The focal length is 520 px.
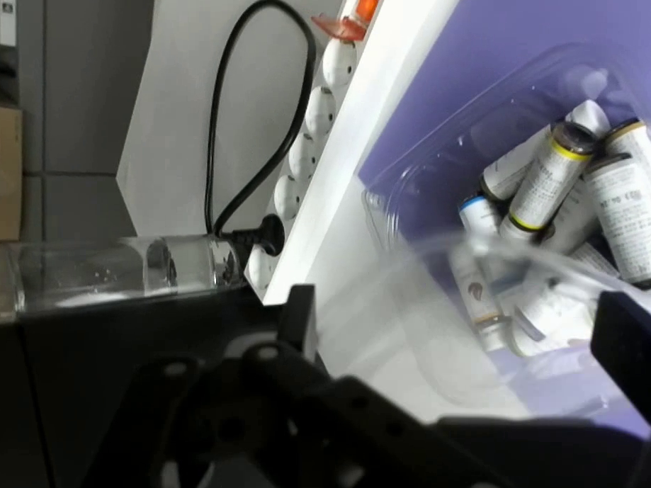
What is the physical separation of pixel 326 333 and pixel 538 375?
0.232 m

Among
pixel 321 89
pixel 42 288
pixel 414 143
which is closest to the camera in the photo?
pixel 414 143

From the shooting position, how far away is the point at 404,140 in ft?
1.325

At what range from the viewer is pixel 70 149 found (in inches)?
56.41

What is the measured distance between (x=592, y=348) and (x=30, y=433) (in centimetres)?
40.1

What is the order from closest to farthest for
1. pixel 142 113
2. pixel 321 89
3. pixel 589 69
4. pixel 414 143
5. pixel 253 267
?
pixel 589 69, pixel 414 143, pixel 321 89, pixel 253 267, pixel 142 113

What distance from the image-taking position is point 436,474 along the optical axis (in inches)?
2.83

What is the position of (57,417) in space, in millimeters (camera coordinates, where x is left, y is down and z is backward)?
(205, 133, -414)

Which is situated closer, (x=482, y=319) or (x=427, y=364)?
(x=482, y=319)

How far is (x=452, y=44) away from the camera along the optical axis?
14.21 inches

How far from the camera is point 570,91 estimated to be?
295mm

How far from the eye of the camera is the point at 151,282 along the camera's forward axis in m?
0.521

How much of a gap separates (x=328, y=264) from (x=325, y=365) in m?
0.105

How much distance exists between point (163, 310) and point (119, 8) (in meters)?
1.130

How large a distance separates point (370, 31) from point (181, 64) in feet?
1.311

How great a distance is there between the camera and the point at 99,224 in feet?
5.084

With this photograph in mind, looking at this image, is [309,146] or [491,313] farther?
[309,146]

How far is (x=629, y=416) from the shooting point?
0.945 feet

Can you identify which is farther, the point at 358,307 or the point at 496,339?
the point at 358,307

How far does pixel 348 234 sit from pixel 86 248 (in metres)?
0.254

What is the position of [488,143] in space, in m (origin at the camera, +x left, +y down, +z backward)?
(-0.109, -0.068, -0.342)

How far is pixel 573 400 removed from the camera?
1.030 feet

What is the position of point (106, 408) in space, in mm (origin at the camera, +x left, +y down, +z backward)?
(175, 132, -430)
